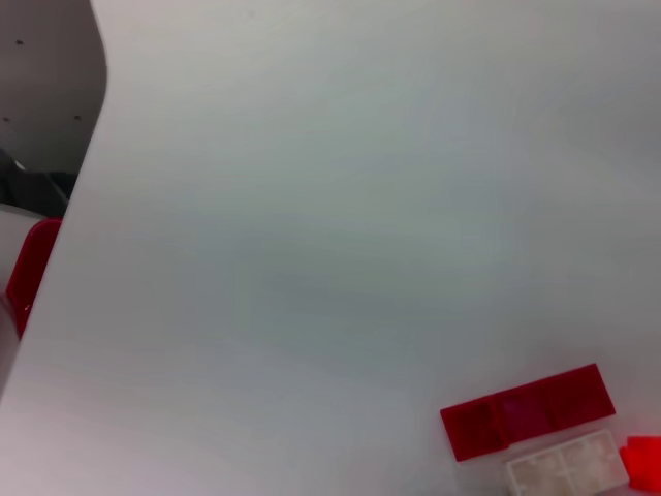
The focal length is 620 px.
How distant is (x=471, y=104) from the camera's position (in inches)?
8.83

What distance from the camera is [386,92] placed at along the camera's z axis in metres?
0.227

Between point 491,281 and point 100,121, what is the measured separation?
150mm

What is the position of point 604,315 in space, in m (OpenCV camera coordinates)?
(0.086, 0.020, 0.202)

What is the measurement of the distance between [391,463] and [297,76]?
138 millimetres

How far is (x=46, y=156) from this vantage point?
890 mm

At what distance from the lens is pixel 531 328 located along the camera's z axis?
0.202 meters

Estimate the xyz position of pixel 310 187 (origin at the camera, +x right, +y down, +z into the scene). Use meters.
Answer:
(-0.009, -0.023, 0.218)

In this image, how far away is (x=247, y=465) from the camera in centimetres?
19.4

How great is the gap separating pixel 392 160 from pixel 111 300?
10.7cm

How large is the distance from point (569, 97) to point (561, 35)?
25 millimetres

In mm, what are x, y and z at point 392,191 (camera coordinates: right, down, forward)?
(19, -21, 216)

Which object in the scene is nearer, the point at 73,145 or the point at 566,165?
the point at 566,165

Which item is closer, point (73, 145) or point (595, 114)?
point (595, 114)

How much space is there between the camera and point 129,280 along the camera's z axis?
0.694ft

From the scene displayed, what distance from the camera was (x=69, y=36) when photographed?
62.2cm

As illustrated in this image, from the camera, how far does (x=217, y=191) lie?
21.9 cm

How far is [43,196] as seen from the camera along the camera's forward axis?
96.3 centimetres

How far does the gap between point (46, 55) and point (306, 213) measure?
0.558 m

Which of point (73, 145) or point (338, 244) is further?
point (73, 145)

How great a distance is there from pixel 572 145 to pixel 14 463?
0.692 feet
